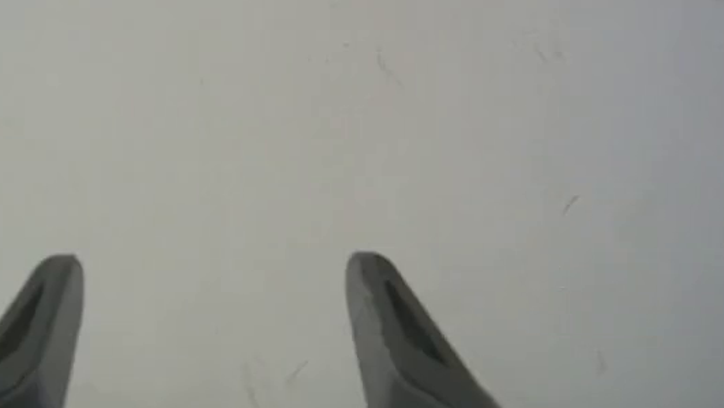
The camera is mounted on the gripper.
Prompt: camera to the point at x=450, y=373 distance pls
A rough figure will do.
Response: around 8 cm

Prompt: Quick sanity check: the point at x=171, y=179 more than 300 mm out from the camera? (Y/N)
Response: Y

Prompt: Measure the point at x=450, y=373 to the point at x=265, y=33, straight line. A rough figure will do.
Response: around 38 cm

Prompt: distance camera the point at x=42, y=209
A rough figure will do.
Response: around 47 cm

